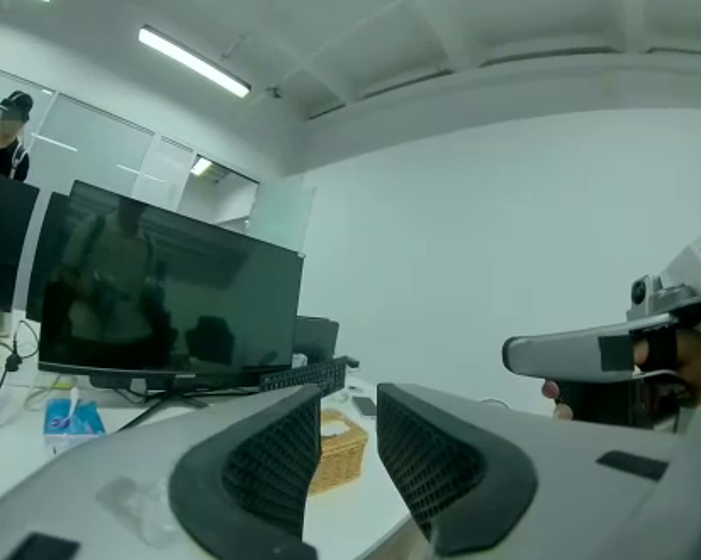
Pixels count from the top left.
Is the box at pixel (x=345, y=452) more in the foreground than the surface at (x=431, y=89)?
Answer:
Yes
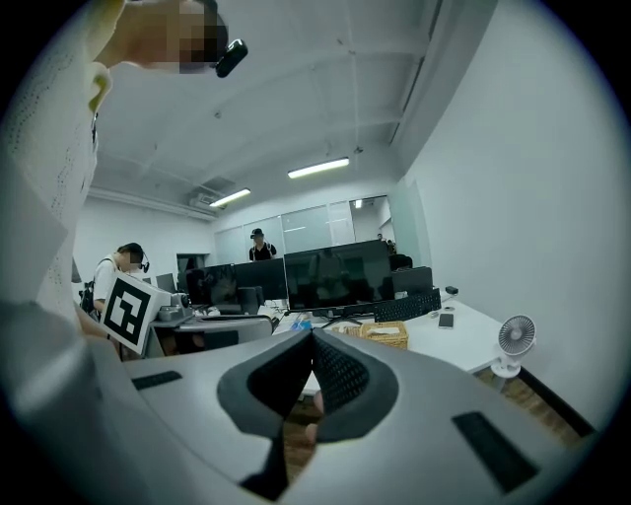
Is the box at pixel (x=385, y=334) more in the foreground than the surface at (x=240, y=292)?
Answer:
Yes
